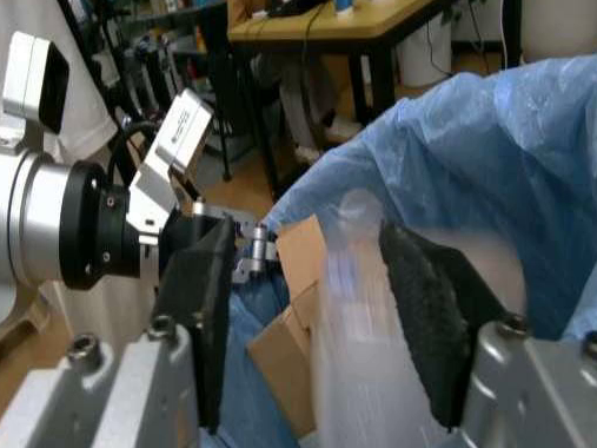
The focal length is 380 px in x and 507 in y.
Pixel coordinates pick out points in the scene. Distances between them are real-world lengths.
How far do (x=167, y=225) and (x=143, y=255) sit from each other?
0.021 metres

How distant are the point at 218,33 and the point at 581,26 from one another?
6.045 ft

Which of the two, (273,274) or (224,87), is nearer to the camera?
(273,274)

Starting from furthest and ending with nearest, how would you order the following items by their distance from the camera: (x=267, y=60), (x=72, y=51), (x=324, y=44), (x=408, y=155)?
1. (x=267, y=60)
2. (x=324, y=44)
3. (x=72, y=51)
4. (x=408, y=155)

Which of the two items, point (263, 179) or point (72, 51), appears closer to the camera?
point (72, 51)

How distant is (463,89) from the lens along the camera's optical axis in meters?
0.220

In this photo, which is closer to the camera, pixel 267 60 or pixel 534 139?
pixel 534 139

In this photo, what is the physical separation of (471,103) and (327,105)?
1868mm

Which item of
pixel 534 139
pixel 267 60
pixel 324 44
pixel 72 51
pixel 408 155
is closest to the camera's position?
pixel 534 139

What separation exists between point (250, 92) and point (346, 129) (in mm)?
533

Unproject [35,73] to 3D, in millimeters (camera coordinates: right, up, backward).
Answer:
(-165, 71, -228)

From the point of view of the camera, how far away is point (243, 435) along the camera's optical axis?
0.234 m

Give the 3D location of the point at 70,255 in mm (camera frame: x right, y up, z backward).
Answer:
(-143, -14, -226)

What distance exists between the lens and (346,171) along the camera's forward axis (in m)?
0.261

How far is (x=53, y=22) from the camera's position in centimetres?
60.5

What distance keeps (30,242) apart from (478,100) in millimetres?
269

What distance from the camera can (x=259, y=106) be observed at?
2.000 meters

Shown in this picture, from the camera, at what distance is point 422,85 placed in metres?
2.668

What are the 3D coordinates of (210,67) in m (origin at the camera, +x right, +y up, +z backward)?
(-0.479, 0.627, -2.039)

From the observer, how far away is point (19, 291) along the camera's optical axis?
0.233 meters

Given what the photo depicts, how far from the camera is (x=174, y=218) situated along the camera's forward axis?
0.796ft

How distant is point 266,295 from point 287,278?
36 millimetres

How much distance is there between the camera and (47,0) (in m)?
0.598
